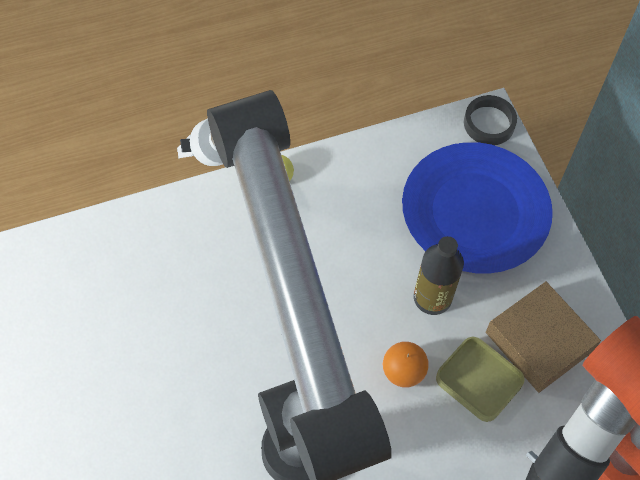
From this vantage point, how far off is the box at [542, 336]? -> 179cm
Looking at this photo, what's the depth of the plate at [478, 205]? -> 195cm
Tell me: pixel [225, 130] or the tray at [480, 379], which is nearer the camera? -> Pixel [225, 130]
